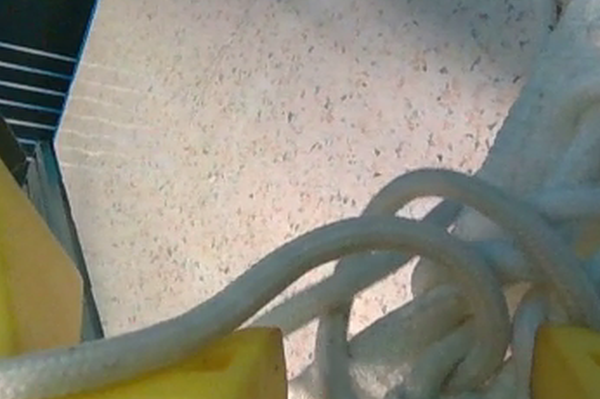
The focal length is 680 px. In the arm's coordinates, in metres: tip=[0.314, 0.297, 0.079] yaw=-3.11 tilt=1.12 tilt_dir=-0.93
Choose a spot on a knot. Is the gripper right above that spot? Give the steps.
Knot: pixel (465, 354)
Where the gripper would land: (446, 361)
Error right in the image ≈ 0.001 m
Error up in the image ≈ 0.001 m
Image right, in the arm's axes = (cos(yaw), sin(yaw)) = (cos(-3.11), sin(-3.11)) = (-1.000, -0.032)
Image up, in the arm's axes = (-sin(yaw), cos(yaw)) = (0.032, -1.000)
Move = error right × image right + error up × image up = 0.001 × (-1.000, -0.032) + 0.001 × (0.032, -1.000) = (-0.001, -0.001) m
New position = tip + move = (0.314, 0.297) + (-0.001, -0.001) = (0.313, 0.296) m
Distance to move = √((-0.001)² + (-0.001)²) = 0.001 m
Lined up (within 0.02 m)? 0.001 < 0.02, so yes
